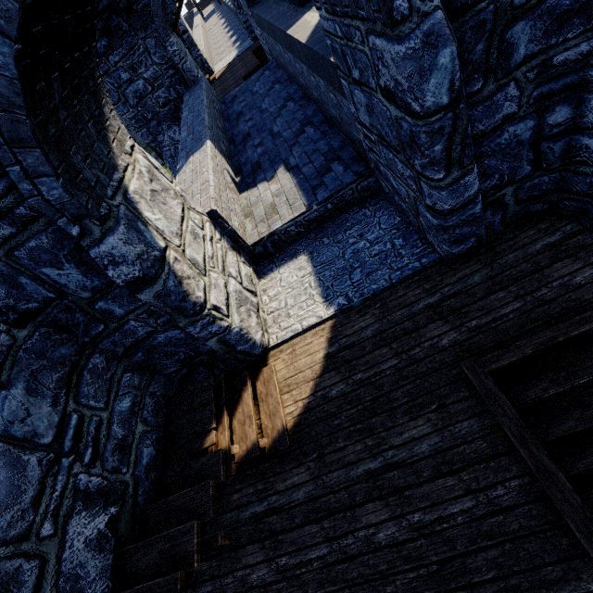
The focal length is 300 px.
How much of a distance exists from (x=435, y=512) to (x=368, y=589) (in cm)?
93

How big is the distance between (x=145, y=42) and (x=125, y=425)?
13022 mm

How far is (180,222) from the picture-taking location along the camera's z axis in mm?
4012

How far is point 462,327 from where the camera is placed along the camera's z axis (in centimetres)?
352

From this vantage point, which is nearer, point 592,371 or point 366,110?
point 592,371

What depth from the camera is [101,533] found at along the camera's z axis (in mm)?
2902

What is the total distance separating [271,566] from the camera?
10.4ft

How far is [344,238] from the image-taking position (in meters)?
5.26

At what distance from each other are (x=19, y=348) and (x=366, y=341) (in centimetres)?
392

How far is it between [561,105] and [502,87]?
0.72 m

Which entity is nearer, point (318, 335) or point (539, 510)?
point (539, 510)

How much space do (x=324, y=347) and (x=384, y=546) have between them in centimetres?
223

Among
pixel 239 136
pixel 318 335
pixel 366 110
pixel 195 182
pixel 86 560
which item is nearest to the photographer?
pixel 86 560

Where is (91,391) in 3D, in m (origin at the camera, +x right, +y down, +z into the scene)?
(-2.42, 1.12, 3.50)

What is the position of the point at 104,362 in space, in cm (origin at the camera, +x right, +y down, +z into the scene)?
(-244, 84, 376)

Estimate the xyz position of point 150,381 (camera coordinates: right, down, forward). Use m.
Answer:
(-2.10, 1.22, 4.26)

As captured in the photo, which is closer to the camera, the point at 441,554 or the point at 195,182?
the point at 441,554

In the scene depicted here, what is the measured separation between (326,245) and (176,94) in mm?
10912

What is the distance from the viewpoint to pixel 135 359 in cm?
409

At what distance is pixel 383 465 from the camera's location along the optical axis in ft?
10.4

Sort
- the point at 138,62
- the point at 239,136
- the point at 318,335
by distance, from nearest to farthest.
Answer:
the point at 318,335
the point at 239,136
the point at 138,62

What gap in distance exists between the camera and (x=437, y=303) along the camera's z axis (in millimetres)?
3820

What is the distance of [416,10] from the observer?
2008mm
